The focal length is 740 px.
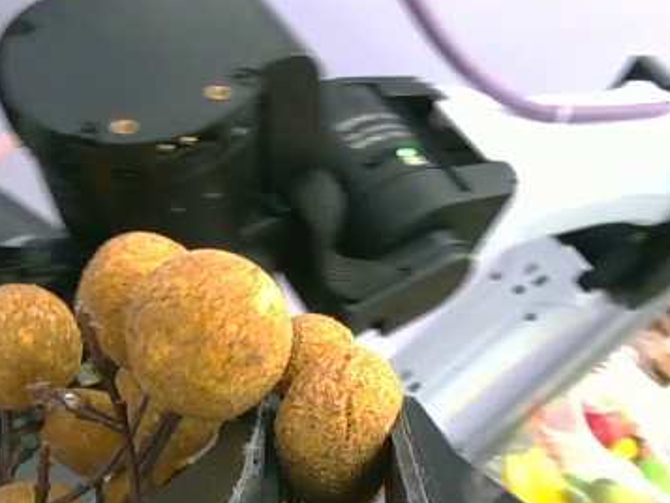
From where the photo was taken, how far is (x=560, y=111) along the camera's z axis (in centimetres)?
31.9

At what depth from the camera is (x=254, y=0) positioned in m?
0.18

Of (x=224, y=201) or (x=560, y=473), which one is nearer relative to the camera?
(x=224, y=201)

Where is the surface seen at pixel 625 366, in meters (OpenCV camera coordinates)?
(0.475, 0.188, 1.178)

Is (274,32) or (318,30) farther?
(318,30)

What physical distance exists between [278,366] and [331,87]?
6.29 inches

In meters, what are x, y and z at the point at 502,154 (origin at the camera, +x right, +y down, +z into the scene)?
(0.062, -0.036, 0.278)

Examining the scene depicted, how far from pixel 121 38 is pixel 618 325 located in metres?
0.56

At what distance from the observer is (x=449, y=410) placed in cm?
46.4

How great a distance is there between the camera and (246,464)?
3.91 inches

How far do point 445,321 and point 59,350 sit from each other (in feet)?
1.13

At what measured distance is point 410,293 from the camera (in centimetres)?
23.9

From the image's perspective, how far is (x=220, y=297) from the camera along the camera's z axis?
118 millimetres

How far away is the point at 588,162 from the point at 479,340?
0.567ft

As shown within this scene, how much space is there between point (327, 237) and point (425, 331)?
263 millimetres

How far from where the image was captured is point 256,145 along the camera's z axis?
7.18 inches

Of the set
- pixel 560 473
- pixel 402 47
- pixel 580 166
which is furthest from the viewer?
pixel 560 473

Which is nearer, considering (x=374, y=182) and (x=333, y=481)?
(x=333, y=481)

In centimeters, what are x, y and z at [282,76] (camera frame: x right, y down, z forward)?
(-1.2, -4.0, 17.4)

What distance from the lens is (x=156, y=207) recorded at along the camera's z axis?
170mm

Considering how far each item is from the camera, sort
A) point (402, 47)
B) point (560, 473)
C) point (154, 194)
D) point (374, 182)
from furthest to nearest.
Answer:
point (560, 473)
point (402, 47)
point (374, 182)
point (154, 194)

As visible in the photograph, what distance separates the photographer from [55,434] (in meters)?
0.15

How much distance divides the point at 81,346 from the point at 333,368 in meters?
0.06
